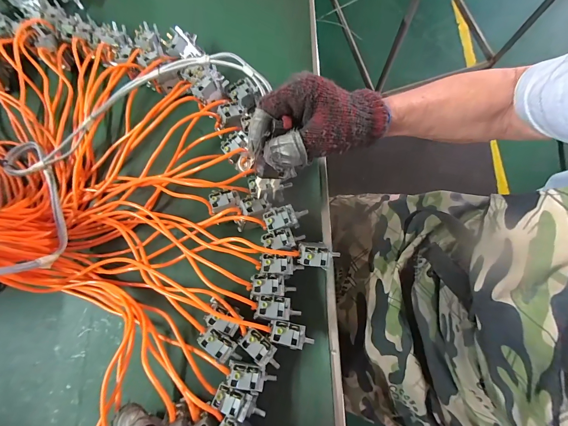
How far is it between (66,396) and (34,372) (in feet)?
0.180

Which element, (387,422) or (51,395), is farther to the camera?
(387,422)

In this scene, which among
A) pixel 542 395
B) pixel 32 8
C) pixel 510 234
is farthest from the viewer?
pixel 32 8

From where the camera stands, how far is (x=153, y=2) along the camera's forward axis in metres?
0.587

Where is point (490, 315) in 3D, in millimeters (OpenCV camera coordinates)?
(183, 91, 242)

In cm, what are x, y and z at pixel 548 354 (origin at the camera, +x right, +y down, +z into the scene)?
(19.4, 10.4, 19.9)

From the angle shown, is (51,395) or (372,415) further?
(372,415)

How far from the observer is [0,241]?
11.24 inches

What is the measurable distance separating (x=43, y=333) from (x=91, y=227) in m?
0.146

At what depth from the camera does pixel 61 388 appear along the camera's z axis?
1.109 ft

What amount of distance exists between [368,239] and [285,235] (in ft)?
0.581

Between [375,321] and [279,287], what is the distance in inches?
6.47

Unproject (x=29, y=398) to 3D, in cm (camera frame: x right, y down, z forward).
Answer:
(-31.4, 22.8, 33.6)

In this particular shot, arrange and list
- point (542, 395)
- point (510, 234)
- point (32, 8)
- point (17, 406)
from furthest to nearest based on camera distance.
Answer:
point (32, 8) → point (17, 406) → point (510, 234) → point (542, 395)

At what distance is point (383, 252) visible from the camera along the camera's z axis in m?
0.432

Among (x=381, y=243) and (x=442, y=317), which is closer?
(x=442, y=317)

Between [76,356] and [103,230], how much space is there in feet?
0.527

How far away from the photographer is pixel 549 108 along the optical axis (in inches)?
10.25

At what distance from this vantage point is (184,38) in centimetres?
40.1

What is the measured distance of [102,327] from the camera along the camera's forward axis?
350 mm

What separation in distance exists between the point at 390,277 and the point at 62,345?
1.496 feet

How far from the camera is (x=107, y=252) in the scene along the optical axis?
1.233 feet

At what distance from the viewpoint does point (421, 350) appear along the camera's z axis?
0.378 m
